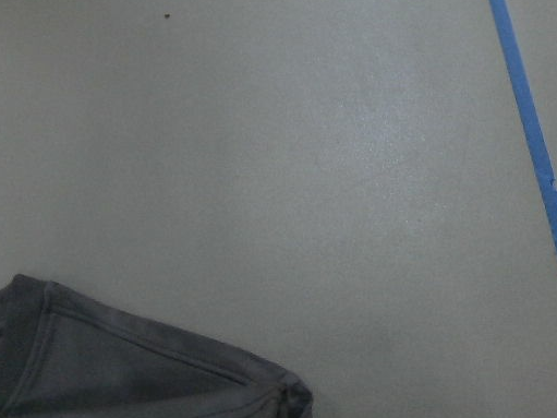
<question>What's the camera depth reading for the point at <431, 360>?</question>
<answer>Roughly 25.2 centimetres from the viewpoint.</answer>
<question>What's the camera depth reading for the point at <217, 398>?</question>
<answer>Roughly 25.4 centimetres from the viewpoint.</answer>
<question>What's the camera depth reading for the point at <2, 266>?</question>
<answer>Roughly 28.9 centimetres from the viewpoint.</answer>
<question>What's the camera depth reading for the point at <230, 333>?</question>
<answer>Roughly 26.6 centimetres from the viewpoint.</answer>
